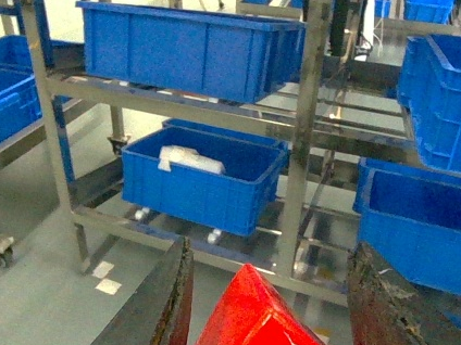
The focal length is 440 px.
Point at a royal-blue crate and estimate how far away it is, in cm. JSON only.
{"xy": [228, 203], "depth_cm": 118.5}
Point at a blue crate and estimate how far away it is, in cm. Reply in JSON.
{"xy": [225, 56], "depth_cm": 93.2}
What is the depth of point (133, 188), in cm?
130.1
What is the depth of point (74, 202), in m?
1.279
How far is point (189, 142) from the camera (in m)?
1.517
